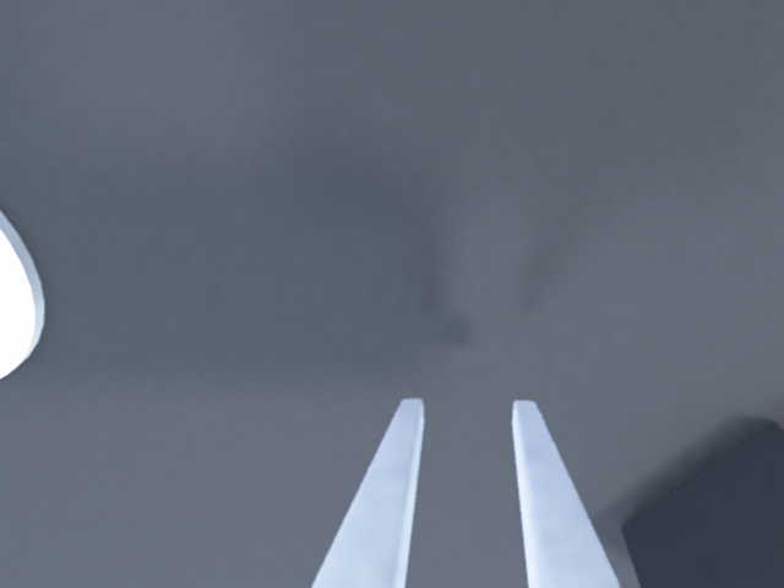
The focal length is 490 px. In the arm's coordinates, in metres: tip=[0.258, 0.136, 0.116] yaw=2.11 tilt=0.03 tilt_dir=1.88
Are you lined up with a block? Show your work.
Block: pixel (771, 527)
Where the gripper would land: (465, 342)
Offset right in the image ≈ 0.091 m
Offset up in the image ≈ -0.046 m
Image right, in the arm's axes = (cos(yaw), sin(yaw)) = (cos(2.11), sin(2.11)) = (-0.513, 0.858)
Image up, in the arm's axes = (-sin(yaw), cos(yaw)) = (-0.858, -0.513)
Move = offset right * image right + offset up * image up = 0.091 * (-0.513, 0.858) + (-0.046) * (-0.858, -0.513) = (-0.007, 0.102) m
Goal = tip + move = (0.258, 0.136) + (-0.007, 0.102) = (0.251, 0.238) m
Length of the move = sqrt((-0.007)^2 + 0.102^2) = 0.102 m
Lined up (within 0.02 m)? 0.102 >= 0.02, so no
